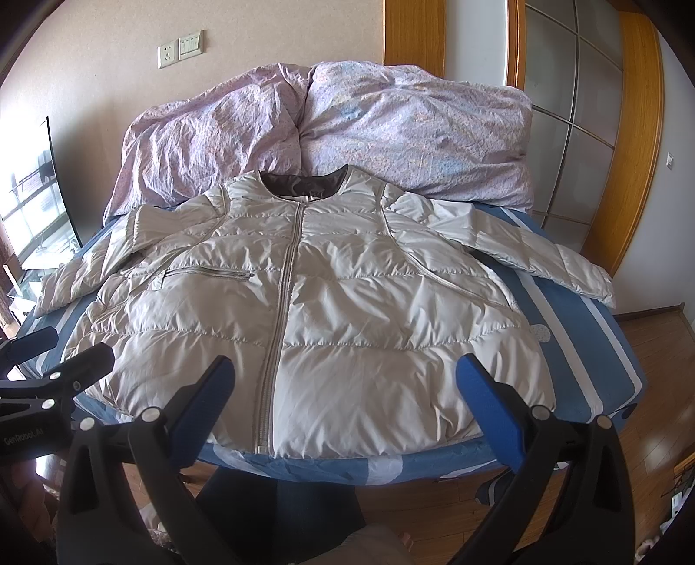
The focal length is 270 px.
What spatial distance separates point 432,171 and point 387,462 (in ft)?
1.787

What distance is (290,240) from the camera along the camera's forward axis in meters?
0.375

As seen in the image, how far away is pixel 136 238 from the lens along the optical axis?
34.2 cm

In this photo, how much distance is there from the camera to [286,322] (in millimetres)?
254

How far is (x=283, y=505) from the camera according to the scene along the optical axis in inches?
11.31

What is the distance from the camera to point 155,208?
1.447ft

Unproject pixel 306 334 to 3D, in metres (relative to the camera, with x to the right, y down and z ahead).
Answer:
(-0.037, 0.045, 0.239)

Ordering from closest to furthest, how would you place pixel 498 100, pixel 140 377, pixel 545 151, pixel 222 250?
pixel 140 377 < pixel 222 250 < pixel 498 100 < pixel 545 151

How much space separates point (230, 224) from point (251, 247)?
0.135m

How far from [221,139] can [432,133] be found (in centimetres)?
47.4

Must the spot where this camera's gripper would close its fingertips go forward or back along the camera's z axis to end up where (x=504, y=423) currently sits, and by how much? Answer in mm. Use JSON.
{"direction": "back", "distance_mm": 64}

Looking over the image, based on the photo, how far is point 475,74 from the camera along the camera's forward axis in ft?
1.637

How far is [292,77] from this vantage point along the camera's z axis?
0.489m

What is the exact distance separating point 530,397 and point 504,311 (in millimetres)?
104

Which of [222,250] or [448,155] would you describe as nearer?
[222,250]

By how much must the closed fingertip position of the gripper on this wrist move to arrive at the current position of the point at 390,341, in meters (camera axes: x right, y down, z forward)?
(0.041, 0.017, 0.114)

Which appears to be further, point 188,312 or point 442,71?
point 442,71

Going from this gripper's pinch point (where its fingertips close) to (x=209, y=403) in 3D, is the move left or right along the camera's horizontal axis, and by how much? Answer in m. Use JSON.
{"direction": "left", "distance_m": 0.052}

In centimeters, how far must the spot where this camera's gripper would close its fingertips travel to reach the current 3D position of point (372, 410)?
7.8

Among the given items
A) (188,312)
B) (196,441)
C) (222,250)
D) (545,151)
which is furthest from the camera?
(545,151)

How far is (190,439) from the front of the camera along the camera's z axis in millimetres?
63

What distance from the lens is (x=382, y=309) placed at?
268 mm

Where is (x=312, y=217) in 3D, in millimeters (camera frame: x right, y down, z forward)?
(-59, -117, 453)

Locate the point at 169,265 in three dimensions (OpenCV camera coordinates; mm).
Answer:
(-239, -26, 302)

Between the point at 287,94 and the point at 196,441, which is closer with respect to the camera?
the point at 196,441

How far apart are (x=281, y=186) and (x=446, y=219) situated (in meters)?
0.340

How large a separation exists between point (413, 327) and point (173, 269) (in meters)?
0.297
